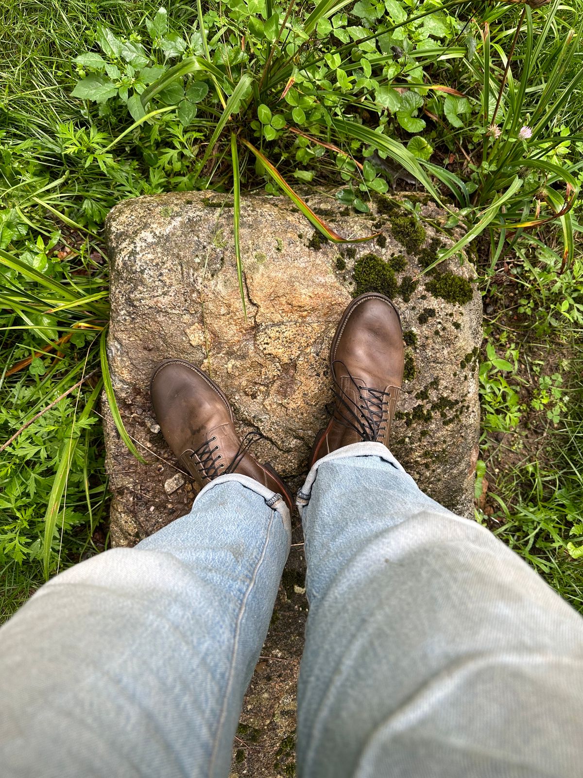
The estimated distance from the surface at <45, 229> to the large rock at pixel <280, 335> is 42.2 cm.
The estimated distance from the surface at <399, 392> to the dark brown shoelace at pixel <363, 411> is 7.5 cm.
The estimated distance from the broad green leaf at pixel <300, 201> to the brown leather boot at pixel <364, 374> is 26.0 cm.
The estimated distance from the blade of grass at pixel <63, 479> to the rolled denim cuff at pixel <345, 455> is 42.1 cm.
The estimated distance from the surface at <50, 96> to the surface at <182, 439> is 59.1 cm.
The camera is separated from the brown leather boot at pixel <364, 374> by 79.3 cm.
